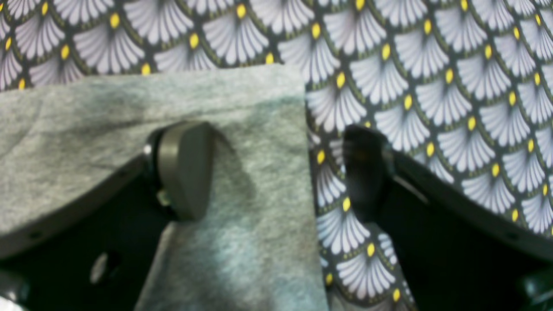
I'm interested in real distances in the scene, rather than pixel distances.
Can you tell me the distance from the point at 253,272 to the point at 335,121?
0.087 m

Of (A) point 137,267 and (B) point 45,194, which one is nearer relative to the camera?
(A) point 137,267

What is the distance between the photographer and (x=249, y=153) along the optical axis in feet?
0.386

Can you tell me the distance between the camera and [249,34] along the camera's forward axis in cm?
11.5

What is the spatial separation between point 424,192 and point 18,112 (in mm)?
168

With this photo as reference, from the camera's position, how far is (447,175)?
0.128 metres

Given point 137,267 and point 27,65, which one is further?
point 27,65

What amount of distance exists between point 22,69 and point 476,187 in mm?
237

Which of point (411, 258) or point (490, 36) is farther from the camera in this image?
point (490, 36)

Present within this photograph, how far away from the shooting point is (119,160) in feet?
0.369

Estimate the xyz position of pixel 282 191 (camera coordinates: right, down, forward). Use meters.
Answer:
(0.003, 0.018, 0.120)

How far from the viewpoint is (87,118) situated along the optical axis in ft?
0.353

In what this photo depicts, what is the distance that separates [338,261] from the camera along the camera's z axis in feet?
0.406

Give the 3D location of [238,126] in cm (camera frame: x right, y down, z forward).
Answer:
(-1.9, -1.4, 11.6)

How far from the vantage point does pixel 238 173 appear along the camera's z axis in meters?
0.117

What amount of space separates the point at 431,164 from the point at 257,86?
10.1 centimetres

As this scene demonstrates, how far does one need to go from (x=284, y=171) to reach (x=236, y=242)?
42 millimetres

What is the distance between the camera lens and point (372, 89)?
12.2cm

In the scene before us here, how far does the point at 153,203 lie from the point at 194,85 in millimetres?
62

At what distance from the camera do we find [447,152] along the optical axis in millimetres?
128

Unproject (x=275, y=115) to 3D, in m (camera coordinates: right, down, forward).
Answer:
(-0.001, -0.020, 0.118)
